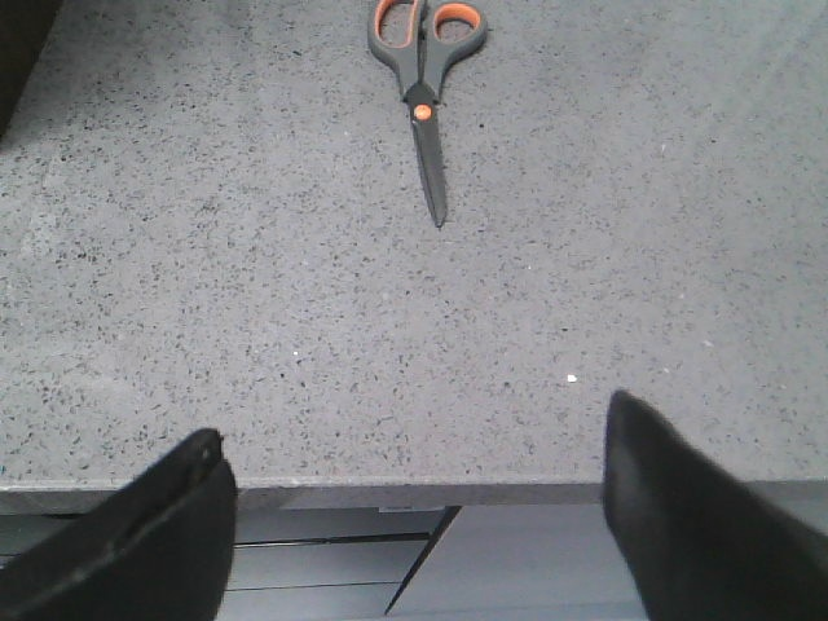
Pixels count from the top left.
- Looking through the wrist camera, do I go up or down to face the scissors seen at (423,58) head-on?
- Up.
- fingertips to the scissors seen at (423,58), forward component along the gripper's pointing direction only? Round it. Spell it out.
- Thirty-four centimetres.
